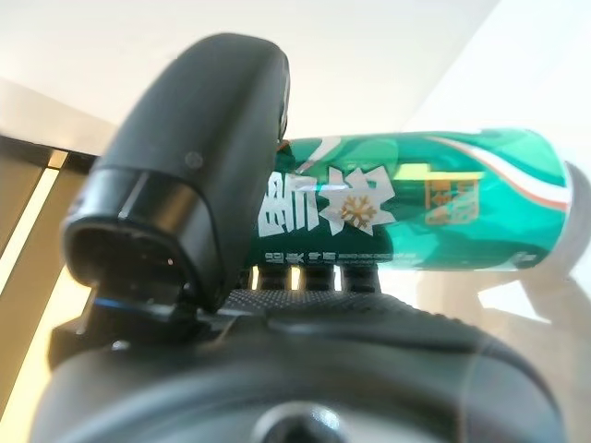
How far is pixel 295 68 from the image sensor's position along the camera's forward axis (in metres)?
0.25

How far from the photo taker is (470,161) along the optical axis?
0.271 feet

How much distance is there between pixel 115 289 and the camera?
0.177 ft

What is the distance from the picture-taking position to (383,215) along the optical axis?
0.08m

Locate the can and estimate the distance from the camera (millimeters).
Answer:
[416, 212], 81 millimeters

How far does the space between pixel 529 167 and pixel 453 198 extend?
24mm

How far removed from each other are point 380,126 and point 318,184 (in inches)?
9.87

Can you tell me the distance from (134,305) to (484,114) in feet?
0.57

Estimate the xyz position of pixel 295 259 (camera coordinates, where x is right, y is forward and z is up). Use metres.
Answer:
(0.007, 0.087, -0.012)

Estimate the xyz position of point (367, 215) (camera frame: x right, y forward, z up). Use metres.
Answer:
(0.027, 0.080, 0.001)

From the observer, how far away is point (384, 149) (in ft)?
0.28

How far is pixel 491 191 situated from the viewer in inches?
3.22

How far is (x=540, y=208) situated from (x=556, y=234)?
0.034 feet

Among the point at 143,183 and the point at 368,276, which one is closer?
the point at 143,183

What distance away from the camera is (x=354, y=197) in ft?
0.26

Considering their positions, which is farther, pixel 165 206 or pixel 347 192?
pixel 347 192

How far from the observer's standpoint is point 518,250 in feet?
0.28
